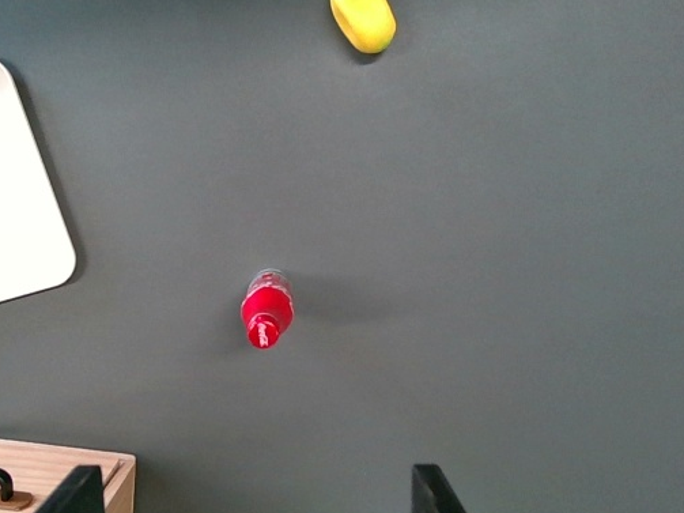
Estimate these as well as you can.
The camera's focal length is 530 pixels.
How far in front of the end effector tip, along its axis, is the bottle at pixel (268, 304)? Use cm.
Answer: 33 cm
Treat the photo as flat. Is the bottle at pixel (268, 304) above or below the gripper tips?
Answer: above
